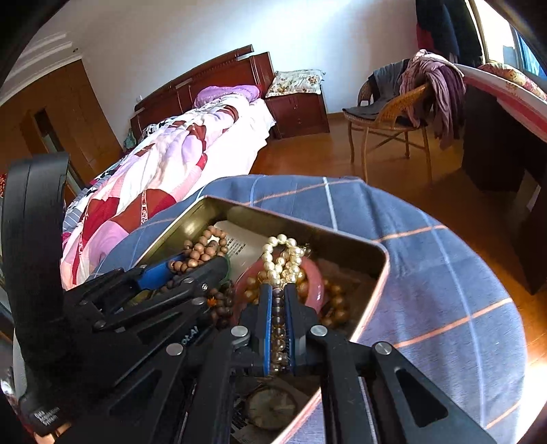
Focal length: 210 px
Input: Tell me which of point (251, 102) and the wooden beads at (205, 249) sits nearer to the lens.
Output: wooden beads at (205, 249)
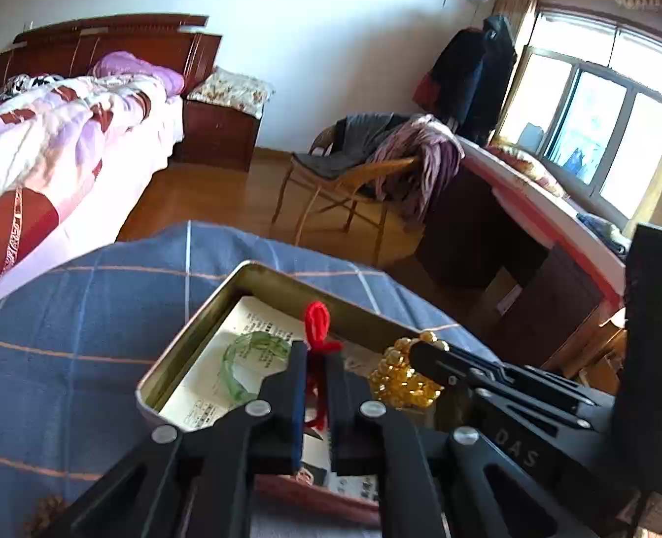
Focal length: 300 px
Input: Tell me which of point (238, 309) and the gold beads at (401, 374) sits nearer to the lens.
Output: gold beads at (401, 374)
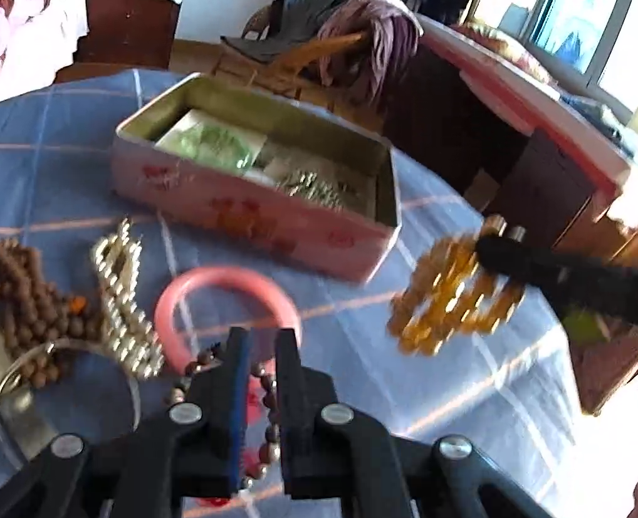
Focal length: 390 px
Input: Tell me which of the pink tin box at (271, 223) and point (445, 314) sits nearer to the lens.
Output: point (445, 314)
